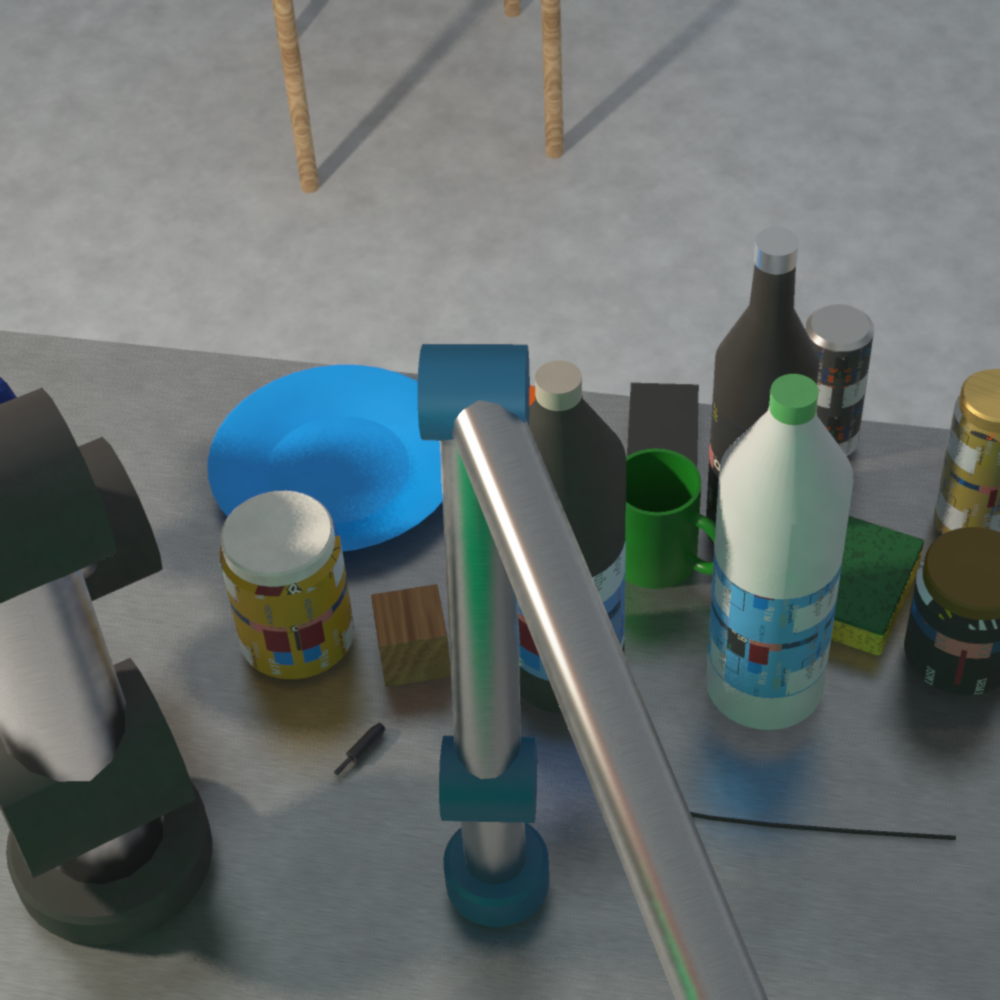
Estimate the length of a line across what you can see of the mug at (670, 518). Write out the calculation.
Physical size ≈ 10.6 cm
Endpoints: (670, 586), (671, 451)
Apparent size = √((671 - 670)² + (586 - 451)²) = 135 px
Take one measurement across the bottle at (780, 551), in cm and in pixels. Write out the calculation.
Physical size ≈ 8.6 cm
Endpoints: (714, 547), (842, 556)
Apparent size = √((842 - 714)² + (556 - 547)²) = 128 px
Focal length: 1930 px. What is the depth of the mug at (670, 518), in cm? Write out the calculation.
Distance = focal length · physical size / apparent size = 1930 · 10.6 / 135 = 151.5 cm
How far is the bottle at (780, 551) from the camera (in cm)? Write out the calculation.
Distance = focal length · physical size / apparent size = 1930 · 8.6 / 128 = 129.7 cm
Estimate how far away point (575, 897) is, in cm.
133.7
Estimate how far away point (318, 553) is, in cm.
138.6
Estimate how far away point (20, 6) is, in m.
3.30
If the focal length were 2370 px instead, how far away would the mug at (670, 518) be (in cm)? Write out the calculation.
Distance = focal length · physical size / apparent size = 2370 · 10.6 / 135 = 186.1 cm
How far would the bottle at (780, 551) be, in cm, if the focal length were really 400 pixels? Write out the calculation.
Distance = focal length · physical size / apparent size = 400 · 8.6 / 128 = 26.9 cm
